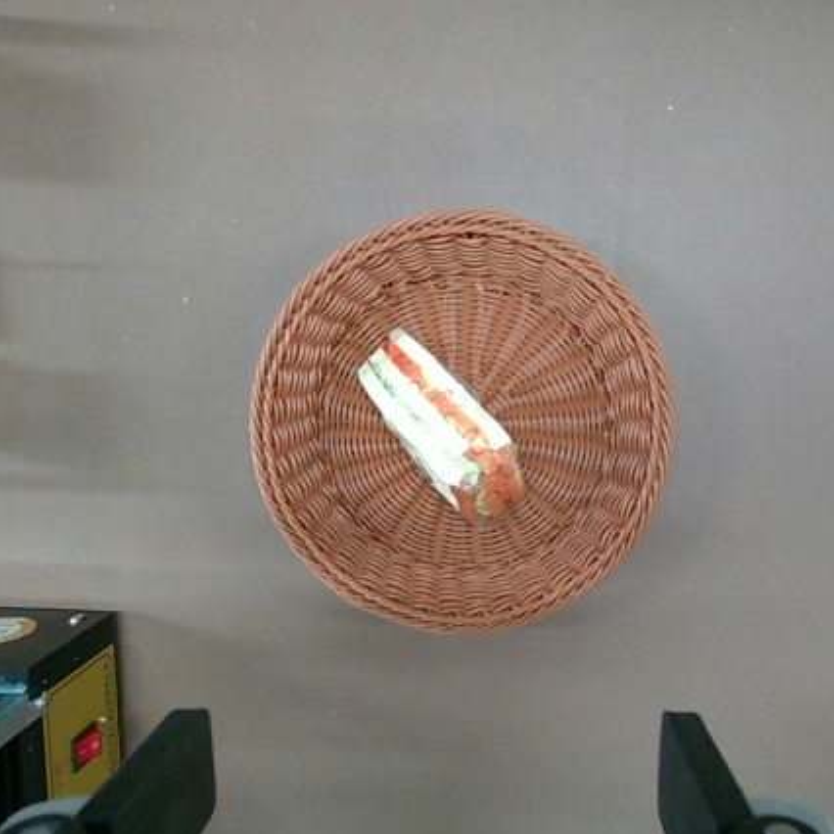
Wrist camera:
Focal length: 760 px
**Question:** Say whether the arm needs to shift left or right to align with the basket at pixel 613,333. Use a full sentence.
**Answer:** Aligning the TCP with the basket at pixel 613,333 requires a shift to the right.

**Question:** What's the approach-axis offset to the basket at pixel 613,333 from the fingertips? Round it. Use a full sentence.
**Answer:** Measured along the approach axis, the fingertips are short of the basket at pixel 613,333 by 39 cm.

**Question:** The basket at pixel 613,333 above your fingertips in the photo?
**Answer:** Yes.

